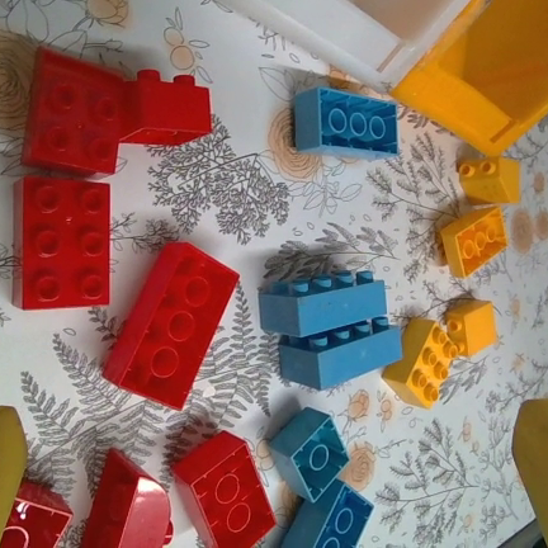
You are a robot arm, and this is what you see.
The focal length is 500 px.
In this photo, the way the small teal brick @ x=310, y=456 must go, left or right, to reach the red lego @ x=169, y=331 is left.
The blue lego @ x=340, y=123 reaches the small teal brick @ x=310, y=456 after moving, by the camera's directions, 1.9 cm to the left, 17.3 cm down and 2.0 cm back.
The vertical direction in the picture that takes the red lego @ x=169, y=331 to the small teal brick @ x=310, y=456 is down.
